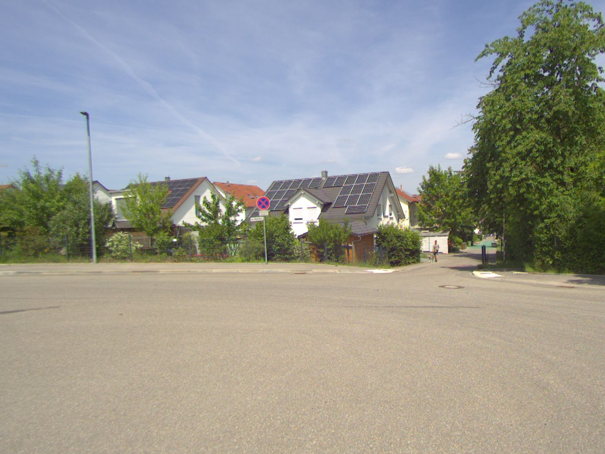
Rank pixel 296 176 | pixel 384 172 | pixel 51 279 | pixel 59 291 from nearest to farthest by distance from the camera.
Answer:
pixel 59 291
pixel 51 279
pixel 384 172
pixel 296 176

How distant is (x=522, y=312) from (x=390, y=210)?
113 feet

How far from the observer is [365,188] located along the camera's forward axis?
120ft

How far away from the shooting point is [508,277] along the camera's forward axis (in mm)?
14448

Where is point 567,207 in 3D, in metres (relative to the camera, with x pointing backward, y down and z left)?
(-16.47, -0.78, -10.89)

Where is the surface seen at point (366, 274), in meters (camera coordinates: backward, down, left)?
(-15.37, 1.70, -2.38)

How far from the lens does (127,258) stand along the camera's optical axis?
61.6 feet

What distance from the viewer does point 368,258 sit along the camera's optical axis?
2174 cm

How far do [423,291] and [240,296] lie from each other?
187 inches

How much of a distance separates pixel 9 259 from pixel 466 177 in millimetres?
21178

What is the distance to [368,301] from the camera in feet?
30.6

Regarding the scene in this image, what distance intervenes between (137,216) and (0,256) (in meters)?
5.66

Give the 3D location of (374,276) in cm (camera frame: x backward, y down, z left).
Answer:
(-1497, 172, -262)

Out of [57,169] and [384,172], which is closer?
[57,169]

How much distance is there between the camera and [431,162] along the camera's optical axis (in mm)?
54069

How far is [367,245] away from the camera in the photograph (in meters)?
24.3

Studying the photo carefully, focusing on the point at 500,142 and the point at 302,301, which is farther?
the point at 500,142

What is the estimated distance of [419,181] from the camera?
5622 centimetres

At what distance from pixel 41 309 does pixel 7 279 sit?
20.6ft

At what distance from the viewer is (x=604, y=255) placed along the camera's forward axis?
14.2 m

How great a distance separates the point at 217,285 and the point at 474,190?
1512cm

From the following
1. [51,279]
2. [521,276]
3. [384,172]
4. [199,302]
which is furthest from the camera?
[384,172]

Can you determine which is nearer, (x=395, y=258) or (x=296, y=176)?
(x=395, y=258)
